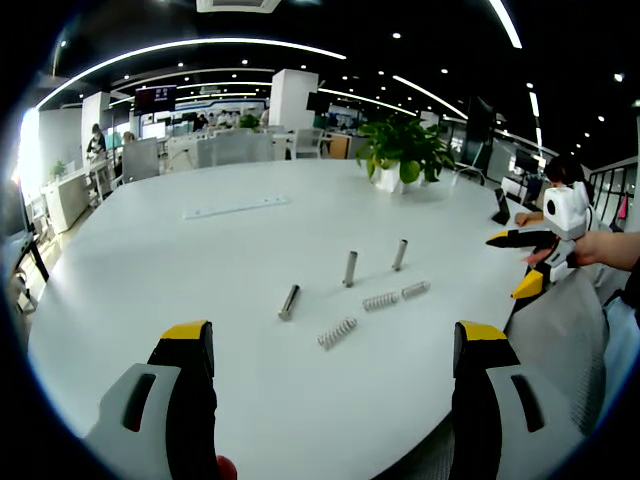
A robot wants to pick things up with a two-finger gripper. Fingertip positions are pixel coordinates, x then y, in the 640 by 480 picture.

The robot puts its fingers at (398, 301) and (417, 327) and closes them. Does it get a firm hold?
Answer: No

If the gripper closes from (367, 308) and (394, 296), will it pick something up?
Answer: No

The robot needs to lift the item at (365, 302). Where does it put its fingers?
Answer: [[373, 289], [389, 315]]

